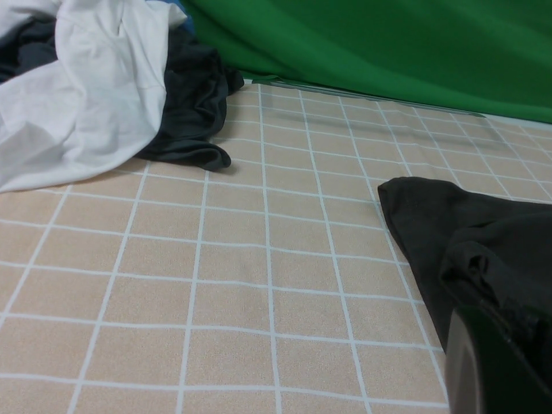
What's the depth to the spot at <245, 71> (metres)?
0.633
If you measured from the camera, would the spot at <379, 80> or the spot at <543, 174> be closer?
spot at <543, 174>
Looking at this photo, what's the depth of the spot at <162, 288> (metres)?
0.312
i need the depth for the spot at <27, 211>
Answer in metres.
0.349
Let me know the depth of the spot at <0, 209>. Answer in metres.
0.347
